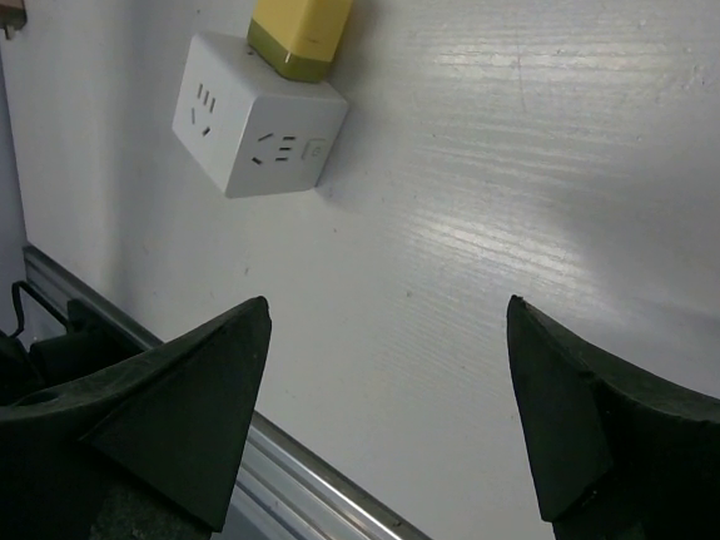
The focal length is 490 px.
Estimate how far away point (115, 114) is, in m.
0.447
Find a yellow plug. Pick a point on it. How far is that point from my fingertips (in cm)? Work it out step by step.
Where the fingertips would meet: at (385, 308), depth ≈ 14.9 cm
Yellow plug: at (301, 18), depth ≈ 22.2 cm
Ahead = object depth - fingertip depth = 22.2 - 14.9 = 7.3 cm
Right of the fingertips ≈ -4.1 cm
Down from the fingertips ≈ -12.3 cm
Straight-line distance = √(ahead² + right² + down²) = √(7.3² + (-4.1)² + (-12.3)²) = 14.9 cm
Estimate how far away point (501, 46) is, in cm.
19.9
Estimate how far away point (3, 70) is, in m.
0.651
